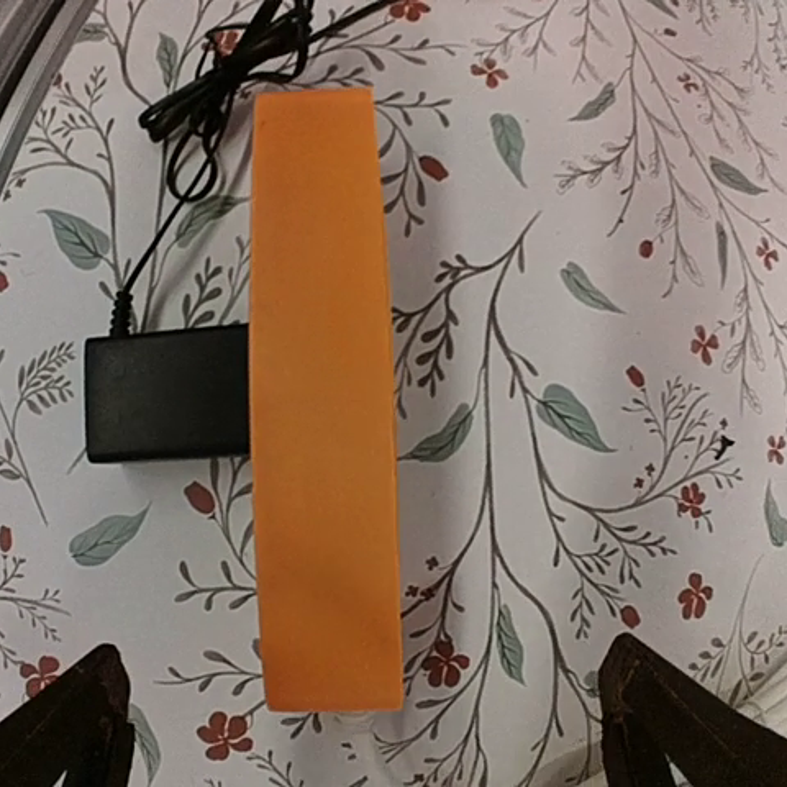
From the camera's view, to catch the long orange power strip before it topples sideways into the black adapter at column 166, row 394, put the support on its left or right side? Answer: Left.
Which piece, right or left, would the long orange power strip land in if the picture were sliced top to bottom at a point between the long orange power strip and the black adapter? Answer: Right.
